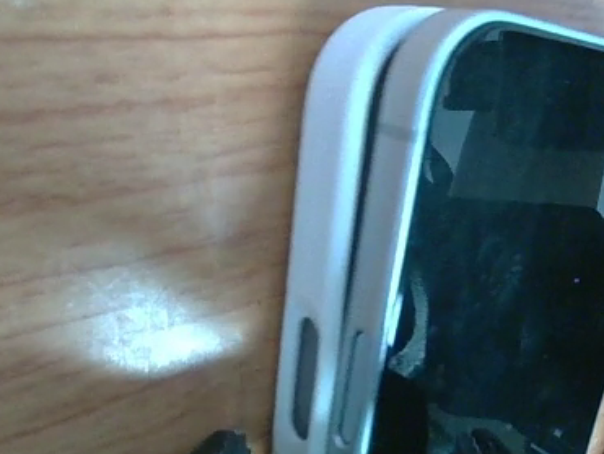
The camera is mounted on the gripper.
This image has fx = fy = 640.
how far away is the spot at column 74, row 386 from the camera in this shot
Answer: around 7.9 cm
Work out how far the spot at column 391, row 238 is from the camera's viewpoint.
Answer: around 7.8 cm
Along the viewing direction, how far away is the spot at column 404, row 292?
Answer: around 8.1 cm
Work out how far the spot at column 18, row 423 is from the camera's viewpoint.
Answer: around 7.6 cm
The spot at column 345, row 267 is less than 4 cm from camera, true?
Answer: nope
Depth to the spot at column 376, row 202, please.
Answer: around 7.9 cm
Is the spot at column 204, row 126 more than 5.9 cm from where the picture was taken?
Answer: yep
